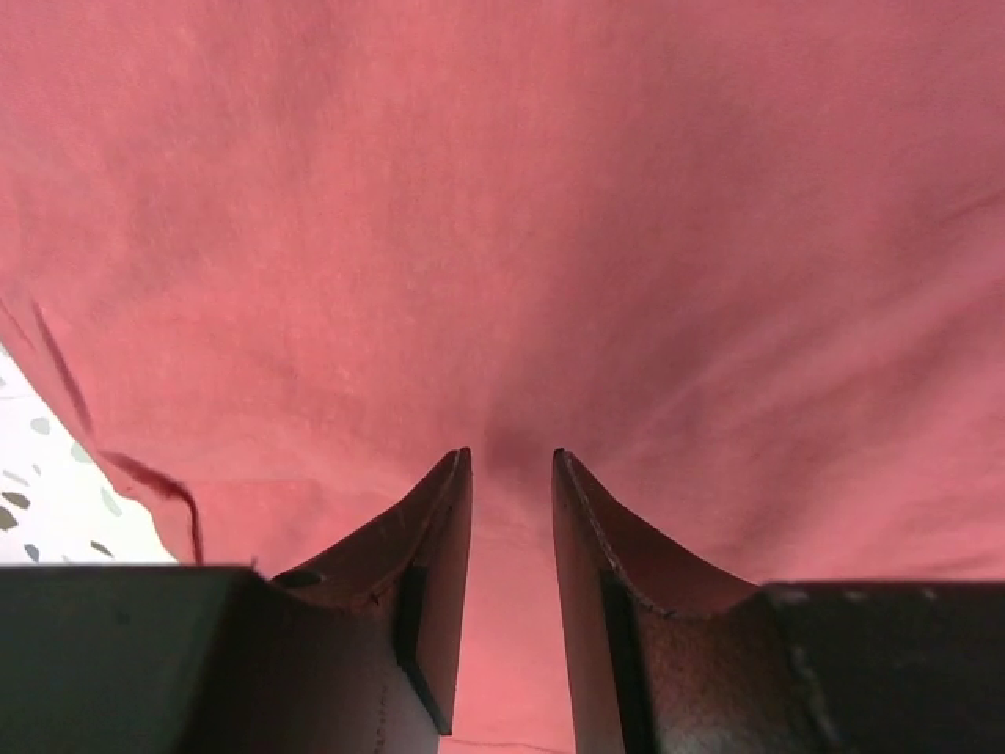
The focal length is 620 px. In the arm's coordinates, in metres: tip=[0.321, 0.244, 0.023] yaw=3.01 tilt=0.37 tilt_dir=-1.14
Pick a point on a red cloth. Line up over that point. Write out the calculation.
Red cloth: at (325, 244)
Spot straight below the gripper: (521, 424)
Gap right in the picture ≈ -0.048 m
Gap up in the picture ≈ 0.044 m
Picture right, in the arm's axes = (cos(yaw), sin(yaw)) = (cos(3.01), sin(3.01)) = (-0.991, 0.131)
Picture up, in the arm's axes = (-sin(yaw), cos(yaw)) = (-0.131, -0.991)
Move = gap right × picture right + gap up × picture up = -0.048 × (-0.991, 0.131) + 0.044 × (-0.131, -0.991) = (0.042, -0.050) m
Goal = tip + move = (0.321, 0.244) + (0.042, -0.050) = (0.363, 0.194) m
Length of the move = √(0.042² + (-0.050)²) = 0.065 m
Lined up before the move (within 0.02 m)? 0.065 ≥ 0.02, so no
